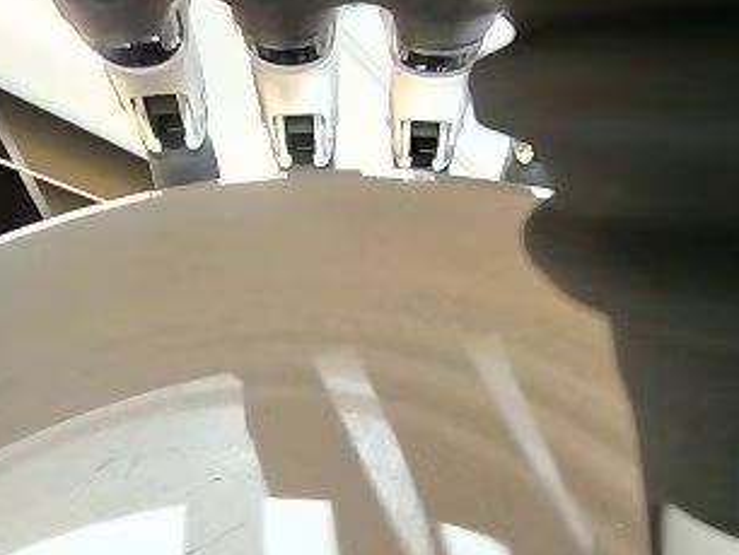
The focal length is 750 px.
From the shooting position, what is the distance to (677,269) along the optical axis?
61mm

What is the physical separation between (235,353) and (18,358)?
1.61 inches

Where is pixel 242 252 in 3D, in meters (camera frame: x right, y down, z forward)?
(-0.024, -0.004, 0.140)

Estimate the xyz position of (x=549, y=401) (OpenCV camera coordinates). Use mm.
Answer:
(31, 22, 130)

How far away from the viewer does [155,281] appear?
0.463 feet

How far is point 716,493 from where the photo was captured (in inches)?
2.66

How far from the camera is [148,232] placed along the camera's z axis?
14.0cm

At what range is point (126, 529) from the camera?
132 mm

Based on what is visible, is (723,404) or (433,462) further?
(433,462)

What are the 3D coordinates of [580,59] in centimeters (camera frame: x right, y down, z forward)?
(1.6, -1.6, 6.0)

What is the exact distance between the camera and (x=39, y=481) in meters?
0.14

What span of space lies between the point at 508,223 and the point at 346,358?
0.125 ft

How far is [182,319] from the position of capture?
0.14m

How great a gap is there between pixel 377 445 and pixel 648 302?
0.256 feet

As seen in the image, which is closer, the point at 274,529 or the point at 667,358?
the point at 667,358

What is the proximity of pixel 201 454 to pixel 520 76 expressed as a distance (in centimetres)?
9.8

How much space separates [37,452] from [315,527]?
57mm

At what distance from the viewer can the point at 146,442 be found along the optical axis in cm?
14.0

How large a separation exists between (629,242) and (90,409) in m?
0.11

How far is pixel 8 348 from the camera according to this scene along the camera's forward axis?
0.14 meters

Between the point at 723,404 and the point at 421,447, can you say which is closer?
the point at 723,404
